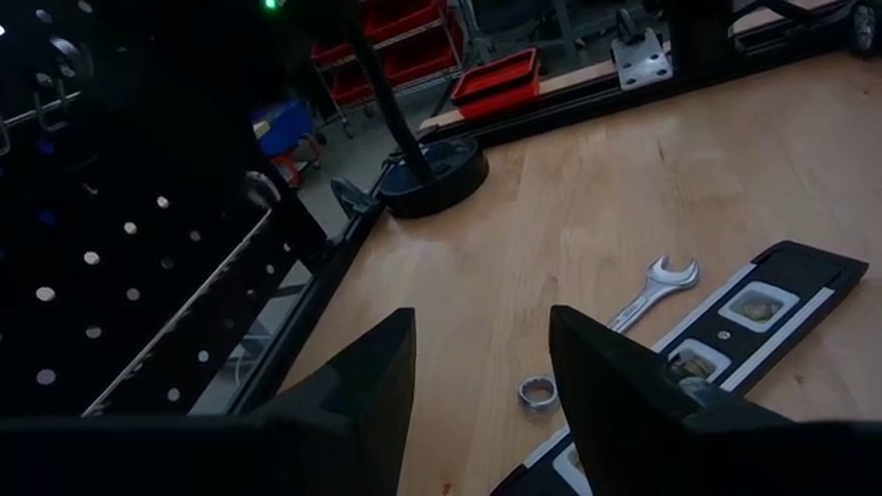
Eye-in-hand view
Prompt: From the fingertips, how would one move along the gripper's axes to arrive at the level at (724, 331), in inches? Round it.
Response: right: 5 in, down: 2 in and forward: 4 in

Prompt: How far to the left or right of where the gripper is pointing is the wrench at (651, 288), in inches? Round it.
Response: right: 5 in

Prompt: What is the forward (approach-axis) distance from the jaw tips to the wrench at (651, 288), in inches? Round it.
Response: 6 in

